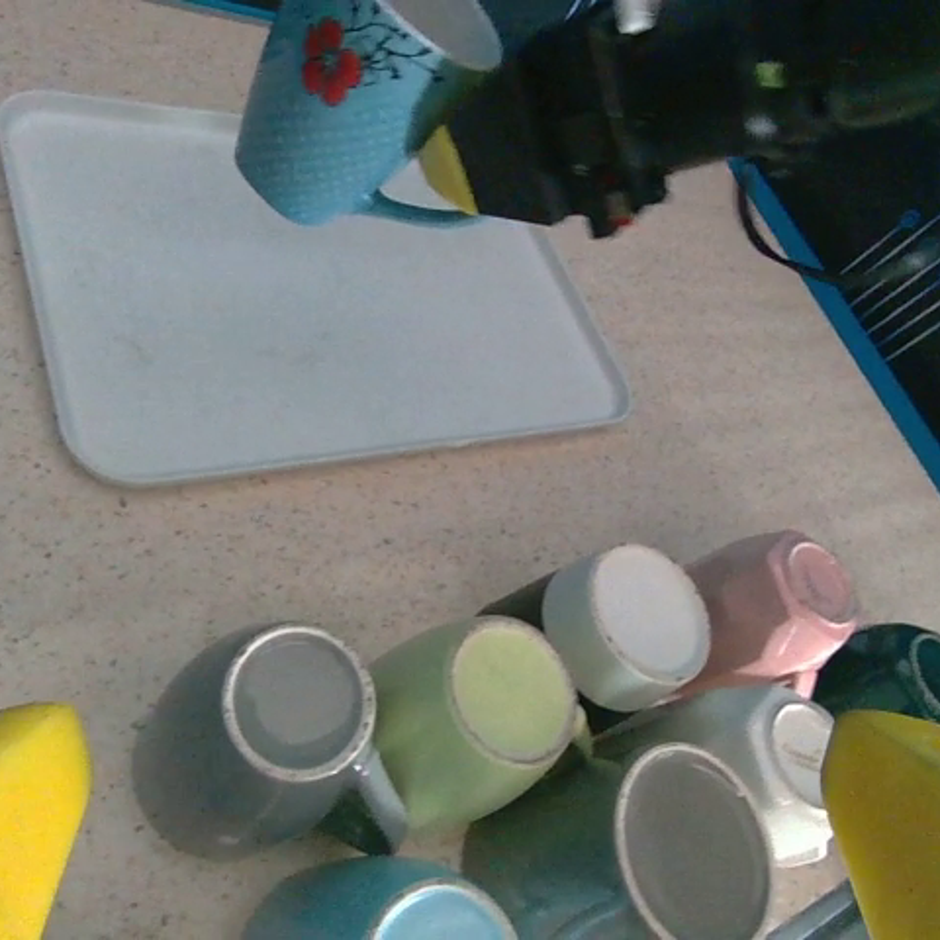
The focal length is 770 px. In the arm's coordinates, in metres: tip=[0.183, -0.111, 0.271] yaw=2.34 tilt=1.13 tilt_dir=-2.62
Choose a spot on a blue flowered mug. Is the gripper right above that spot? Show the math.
Blue flowered mug: at (329, 122)
Spot straight below the gripper: (142, 899)
Gap right in the picture ≈ -0.011 m, after correcting for the viewing angle (in raw pixels, the point is right of the landing spot)
Gap up in the picture ≈ 0.245 m
Picture right, in the arm's axes = (cos(yaw), sin(yaw)) = (cos(2.34), sin(2.34)) = (-0.696, 0.718)
Picture up, in the arm's axes = (-sin(yaw), cos(yaw)) = (-0.718, -0.696)
Move = gap right × picture right + gap up × picture up = -0.011 × (-0.696, 0.718) + 0.245 × (-0.718, -0.696) = (-0.168, -0.178) m
Goal = tip + move = (0.183, -0.111) + (-0.168, -0.178) = (0.015, -0.289) m
Distance to move = √((-0.168)² + (-0.178)²) = 0.245 m
Lined up (within 0.02 m)? 0.245 ≥ 0.02, so no
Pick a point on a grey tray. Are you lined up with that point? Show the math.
Grey tray: at (269, 333)
Spot straight below the gripper: (142, 899)
Gap right in the picture ≈ 0.007 m
Gap up in the picture ≈ 0.292 m
Picture right, in the arm's axes = (cos(yaw), sin(yaw)) = (cos(2.34), sin(2.34)) = (-0.696, 0.718)
Picture up, in the arm's axes = (-sin(yaw), cos(yaw)) = (-0.718, -0.696)
Move = gap right × picture right + gap up × picture up = 0.007 × (-0.696, 0.718) + 0.292 × (-0.718, -0.696) = (-0.215, -0.198) m
Goal = tip + move = (0.183, -0.111) + (-0.215, -0.198) = (-0.032, -0.309) m
Distance to move = √((-0.215)² + (-0.198)²) = 0.292 m
Lined up (within 0.02 m)? 0.292 ≥ 0.02, so no
